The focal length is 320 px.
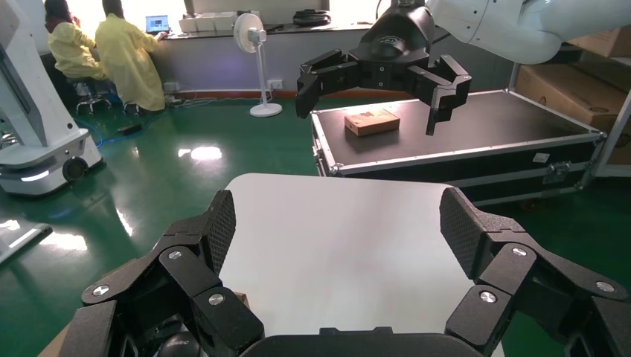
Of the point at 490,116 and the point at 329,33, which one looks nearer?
the point at 490,116

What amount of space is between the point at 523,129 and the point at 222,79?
3.162 m

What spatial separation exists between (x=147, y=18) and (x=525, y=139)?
382.6 centimetres

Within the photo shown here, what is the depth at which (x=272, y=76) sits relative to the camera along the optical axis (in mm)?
3603

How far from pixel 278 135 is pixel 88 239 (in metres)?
1.784

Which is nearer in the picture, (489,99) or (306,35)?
(489,99)

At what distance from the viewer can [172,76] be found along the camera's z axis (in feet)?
12.302

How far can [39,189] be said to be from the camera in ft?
7.125

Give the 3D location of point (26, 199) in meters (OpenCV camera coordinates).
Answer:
(-1.946, 0.115, 2.154)

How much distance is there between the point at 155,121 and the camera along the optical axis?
3343mm

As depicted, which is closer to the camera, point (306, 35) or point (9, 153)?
point (9, 153)

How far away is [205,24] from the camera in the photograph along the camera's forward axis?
3461 mm

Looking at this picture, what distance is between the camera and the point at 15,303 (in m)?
1.490

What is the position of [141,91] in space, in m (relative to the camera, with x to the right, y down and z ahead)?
(-1.831, -0.961, 3.376)

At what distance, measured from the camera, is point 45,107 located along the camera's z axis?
2.119 m

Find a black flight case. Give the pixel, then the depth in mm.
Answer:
(460, 140), 1467 mm

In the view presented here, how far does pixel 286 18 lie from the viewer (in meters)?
3.457

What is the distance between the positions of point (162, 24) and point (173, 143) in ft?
5.164
